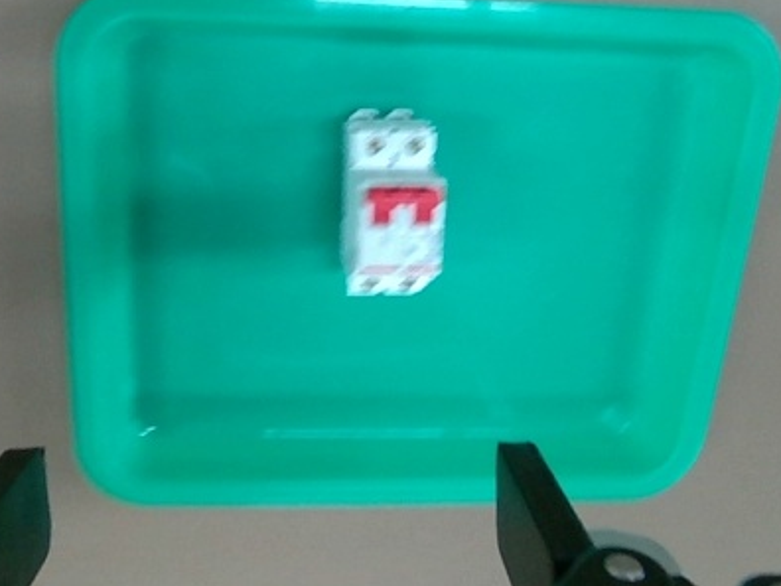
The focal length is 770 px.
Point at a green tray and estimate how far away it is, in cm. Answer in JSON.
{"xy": [604, 129], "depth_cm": 38.4}
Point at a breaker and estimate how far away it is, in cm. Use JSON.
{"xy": [393, 188], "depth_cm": 31.4}
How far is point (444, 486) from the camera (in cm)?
40.5
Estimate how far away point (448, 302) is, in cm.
40.6
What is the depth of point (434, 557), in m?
0.455
